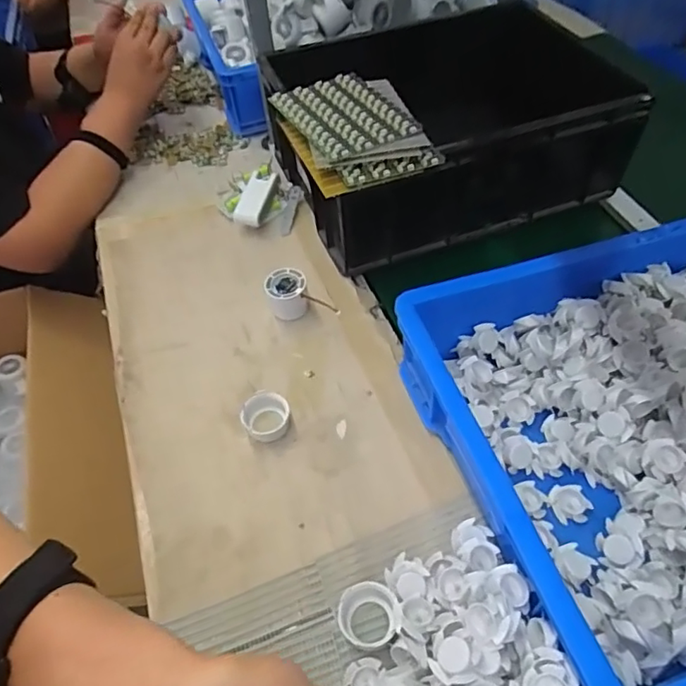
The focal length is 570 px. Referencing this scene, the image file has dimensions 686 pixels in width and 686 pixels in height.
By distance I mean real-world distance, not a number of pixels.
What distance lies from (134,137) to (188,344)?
504 mm

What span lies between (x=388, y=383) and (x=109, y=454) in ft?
2.146

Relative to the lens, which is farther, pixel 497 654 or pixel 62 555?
pixel 497 654

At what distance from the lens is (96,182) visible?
35.45 inches

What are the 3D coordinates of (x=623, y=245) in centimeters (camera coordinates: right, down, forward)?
(31.9, -11.1, 64.1)

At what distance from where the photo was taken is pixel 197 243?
2.778 feet

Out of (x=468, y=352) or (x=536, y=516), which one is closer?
(x=536, y=516)

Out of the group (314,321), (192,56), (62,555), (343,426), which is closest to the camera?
(62,555)

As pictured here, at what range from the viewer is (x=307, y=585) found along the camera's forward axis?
54.0 centimetres

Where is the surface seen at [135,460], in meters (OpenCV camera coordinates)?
(-0.227, 0.129, 0.624)

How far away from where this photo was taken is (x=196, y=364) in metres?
0.709

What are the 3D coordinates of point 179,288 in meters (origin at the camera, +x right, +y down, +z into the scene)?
(-0.228, -0.075, 0.792)

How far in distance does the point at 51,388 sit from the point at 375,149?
2.451ft

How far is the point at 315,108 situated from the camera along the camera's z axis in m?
0.685

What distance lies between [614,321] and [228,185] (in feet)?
2.026

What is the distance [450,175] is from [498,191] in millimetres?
97

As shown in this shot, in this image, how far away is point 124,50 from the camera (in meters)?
0.894

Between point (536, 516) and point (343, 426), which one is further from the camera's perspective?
point (343, 426)

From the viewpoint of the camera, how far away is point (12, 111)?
42.59 inches

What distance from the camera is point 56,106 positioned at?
113.4 centimetres

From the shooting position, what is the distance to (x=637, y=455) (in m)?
0.568

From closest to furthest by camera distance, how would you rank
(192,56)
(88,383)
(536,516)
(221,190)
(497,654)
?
(497,654) → (536,516) → (221,190) → (88,383) → (192,56)

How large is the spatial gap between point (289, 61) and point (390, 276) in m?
0.384
